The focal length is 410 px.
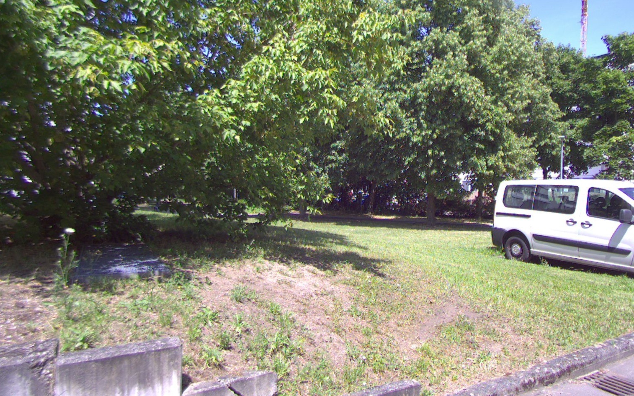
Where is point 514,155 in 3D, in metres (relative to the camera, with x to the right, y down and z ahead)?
(7.86, -1.62, 15.97)

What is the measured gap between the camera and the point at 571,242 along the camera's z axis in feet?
26.8

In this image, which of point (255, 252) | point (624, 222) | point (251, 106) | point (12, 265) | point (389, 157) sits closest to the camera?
point (12, 265)

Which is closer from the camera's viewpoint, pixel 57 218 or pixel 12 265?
pixel 12 265

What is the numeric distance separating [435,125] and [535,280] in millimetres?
10340

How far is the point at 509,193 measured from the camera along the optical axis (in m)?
9.75

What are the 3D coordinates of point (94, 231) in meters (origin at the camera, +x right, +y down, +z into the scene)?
(-2.58, 0.37, 4.97)

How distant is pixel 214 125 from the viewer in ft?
14.2

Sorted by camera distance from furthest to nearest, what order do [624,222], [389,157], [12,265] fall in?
[389,157], [624,222], [12,265]

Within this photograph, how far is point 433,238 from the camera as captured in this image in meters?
12.5

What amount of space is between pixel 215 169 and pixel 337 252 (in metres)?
2.26

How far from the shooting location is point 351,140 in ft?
65.4

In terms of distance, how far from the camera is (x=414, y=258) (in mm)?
7028

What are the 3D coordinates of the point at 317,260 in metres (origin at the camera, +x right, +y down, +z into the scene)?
(0.02, 0.79, 5.44)

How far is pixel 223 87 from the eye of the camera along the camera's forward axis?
437cm

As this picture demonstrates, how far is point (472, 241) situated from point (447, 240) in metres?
0.72

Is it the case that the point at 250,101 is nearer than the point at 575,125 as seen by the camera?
Yes

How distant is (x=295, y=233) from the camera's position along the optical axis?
27.2 feet

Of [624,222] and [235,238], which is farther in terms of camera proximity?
[624,222]

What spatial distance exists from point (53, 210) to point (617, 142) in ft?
80.0

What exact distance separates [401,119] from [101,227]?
13.4 m

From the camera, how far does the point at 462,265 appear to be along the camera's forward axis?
6.96 m

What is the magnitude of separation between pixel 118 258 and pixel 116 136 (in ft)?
3.77
